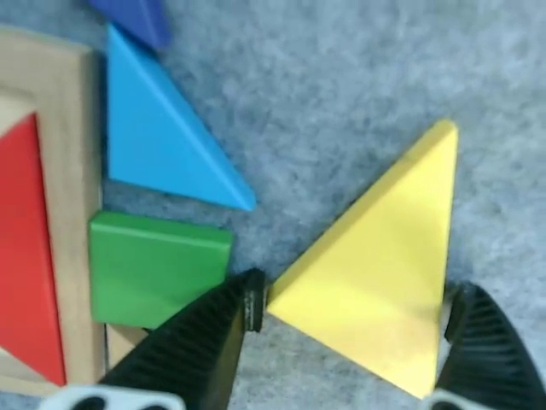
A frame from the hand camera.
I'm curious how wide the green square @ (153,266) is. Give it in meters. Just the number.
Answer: 0.03
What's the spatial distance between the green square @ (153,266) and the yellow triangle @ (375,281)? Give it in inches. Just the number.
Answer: 2
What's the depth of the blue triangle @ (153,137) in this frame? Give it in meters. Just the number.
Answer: 0.08
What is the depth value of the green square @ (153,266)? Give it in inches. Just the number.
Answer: 4
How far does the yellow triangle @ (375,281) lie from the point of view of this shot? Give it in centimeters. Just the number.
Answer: 10
